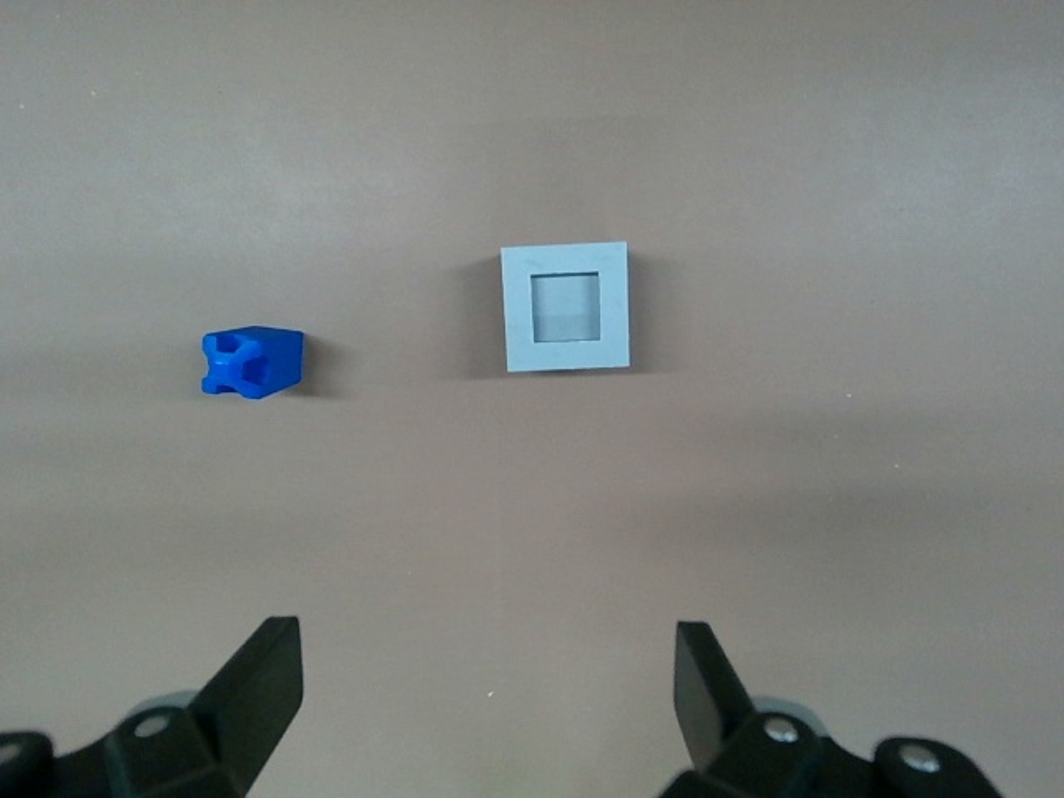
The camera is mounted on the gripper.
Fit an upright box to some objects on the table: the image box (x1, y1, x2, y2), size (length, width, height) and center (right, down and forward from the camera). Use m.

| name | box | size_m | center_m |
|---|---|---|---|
| blue plastic block | [201, 326, 304, 399] | [0.050, 0.049, 0.089] | [-0.216, -0.033, 0.509] |

